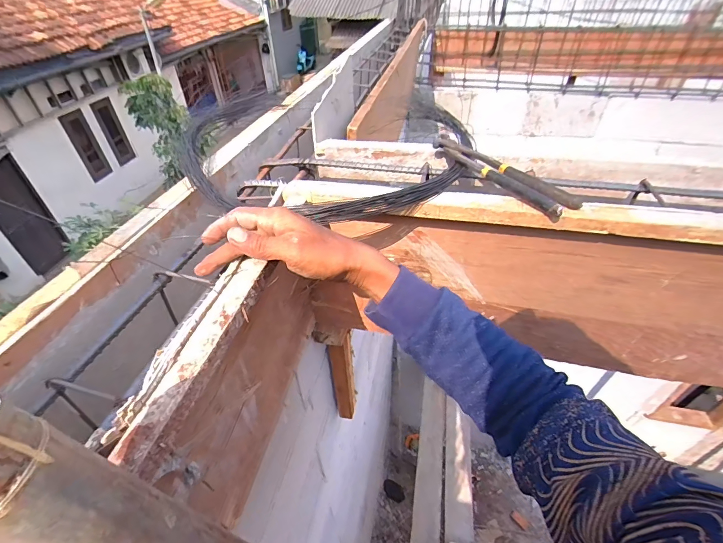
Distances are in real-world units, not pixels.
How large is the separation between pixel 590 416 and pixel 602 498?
6.4 cm

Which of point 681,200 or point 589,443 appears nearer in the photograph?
point 589,443

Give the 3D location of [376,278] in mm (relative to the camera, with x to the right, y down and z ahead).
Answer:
(15, 7, 351)

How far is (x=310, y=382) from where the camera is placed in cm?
73.7

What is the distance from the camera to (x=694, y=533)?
0.20m

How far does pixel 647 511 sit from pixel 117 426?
352mm

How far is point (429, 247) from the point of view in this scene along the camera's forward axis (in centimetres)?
51.5

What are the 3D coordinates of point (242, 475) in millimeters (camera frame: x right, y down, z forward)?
(-148, 253, 447)

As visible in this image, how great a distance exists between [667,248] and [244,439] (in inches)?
22.05

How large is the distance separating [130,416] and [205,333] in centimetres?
7.9

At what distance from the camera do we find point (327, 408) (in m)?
0.92

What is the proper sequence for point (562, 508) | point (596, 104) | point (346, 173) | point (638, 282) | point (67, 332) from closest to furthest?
point (562, 508) < point (67, 332) < point (638, 282) < point (346, 173) < point (596, 104)

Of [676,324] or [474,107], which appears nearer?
[676,324]

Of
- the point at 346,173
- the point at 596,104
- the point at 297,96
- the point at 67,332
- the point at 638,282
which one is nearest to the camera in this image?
the point at 67,332

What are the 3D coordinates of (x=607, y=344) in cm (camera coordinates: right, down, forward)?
(38.6, 11.5, 56.6)

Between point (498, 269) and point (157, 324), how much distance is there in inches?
17.87

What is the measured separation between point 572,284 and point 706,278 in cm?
15.1

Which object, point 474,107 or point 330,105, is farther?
point 474,107

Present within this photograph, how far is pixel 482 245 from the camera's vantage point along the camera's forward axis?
1.617ft

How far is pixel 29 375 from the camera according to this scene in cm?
30.3

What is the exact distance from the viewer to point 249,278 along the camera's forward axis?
0.36 meters

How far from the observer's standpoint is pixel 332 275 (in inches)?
13.29

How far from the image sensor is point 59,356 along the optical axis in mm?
326
